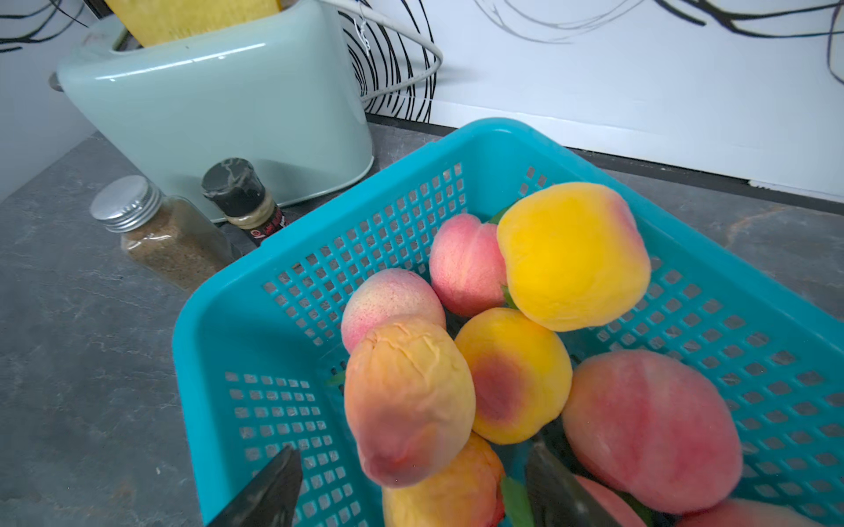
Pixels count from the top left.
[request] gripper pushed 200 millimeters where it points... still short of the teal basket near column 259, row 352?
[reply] Nope.
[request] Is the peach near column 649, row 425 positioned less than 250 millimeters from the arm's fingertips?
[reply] Yep.
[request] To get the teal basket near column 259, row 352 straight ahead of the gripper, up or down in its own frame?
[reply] Down.
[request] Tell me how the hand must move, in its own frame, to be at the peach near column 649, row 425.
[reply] 116 millimeters right, then 45 millimeters down, then 35 millimeters forward.
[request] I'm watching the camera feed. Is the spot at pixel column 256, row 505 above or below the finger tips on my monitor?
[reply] Below.
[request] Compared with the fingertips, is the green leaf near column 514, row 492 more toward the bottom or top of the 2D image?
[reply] Bottom.
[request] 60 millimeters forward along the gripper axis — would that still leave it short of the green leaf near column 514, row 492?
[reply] Nope.
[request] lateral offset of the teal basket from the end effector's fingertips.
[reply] 105 millimeters left.
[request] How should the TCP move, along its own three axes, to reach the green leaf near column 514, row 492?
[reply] 52 millimeters right, then 81 millimeters down, then 25 millimeters forward.
